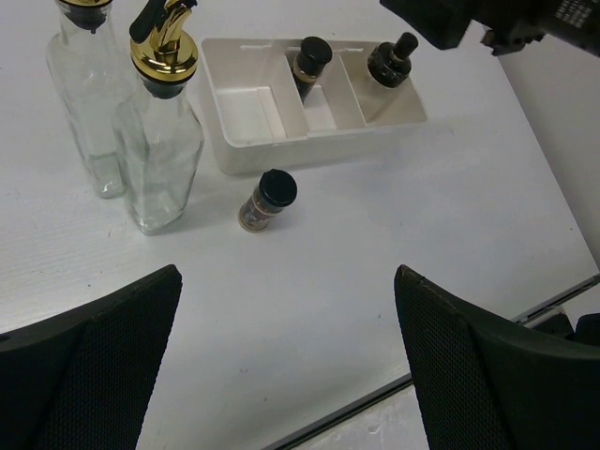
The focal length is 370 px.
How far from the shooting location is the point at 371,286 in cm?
50.4

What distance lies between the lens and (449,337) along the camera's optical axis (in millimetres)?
92

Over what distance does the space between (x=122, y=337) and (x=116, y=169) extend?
0.30m

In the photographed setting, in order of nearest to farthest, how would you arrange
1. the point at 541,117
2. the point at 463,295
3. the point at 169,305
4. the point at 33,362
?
1. the point at 33,362
2. the point at 169,305
3. the point at 463,295
4. the point at 541,117

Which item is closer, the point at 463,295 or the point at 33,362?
the point at 33,362

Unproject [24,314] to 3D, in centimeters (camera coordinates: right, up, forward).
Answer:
(-26.5, -8.3, 35.1)

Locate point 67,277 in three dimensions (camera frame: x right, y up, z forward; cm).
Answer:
(-23.8, -5.1, 37.2)

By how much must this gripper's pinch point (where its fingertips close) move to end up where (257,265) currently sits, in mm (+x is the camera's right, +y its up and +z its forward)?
(-46, -29, 302)

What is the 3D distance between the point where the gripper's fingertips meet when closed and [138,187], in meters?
0.21

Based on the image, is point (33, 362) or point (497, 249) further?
point (497, 249)

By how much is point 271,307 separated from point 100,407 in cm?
35.7

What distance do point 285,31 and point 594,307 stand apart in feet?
2.38

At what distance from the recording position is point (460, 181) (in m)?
0.63

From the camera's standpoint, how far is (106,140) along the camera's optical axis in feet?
0.99

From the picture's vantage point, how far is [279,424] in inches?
16.10

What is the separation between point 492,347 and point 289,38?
46.4 cm

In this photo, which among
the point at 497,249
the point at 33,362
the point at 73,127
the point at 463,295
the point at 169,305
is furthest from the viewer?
the point at 497,249

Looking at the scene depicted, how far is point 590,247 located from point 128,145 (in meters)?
0.84

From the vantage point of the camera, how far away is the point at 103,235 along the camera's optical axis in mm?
397

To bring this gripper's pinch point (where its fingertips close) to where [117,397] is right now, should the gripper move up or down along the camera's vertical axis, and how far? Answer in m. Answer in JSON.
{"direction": "down", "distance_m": 0.029}

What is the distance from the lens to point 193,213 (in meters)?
0.44

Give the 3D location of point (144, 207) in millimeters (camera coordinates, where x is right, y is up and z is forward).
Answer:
(-146, 20, 345)

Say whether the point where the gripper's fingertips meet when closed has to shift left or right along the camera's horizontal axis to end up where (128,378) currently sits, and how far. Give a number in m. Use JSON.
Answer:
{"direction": "left", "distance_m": 0.043}

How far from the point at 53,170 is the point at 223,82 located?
23.1cm

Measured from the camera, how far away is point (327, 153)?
0.50 meters

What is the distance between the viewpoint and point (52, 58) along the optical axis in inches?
9.34

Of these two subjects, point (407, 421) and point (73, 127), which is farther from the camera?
point (407, 421)
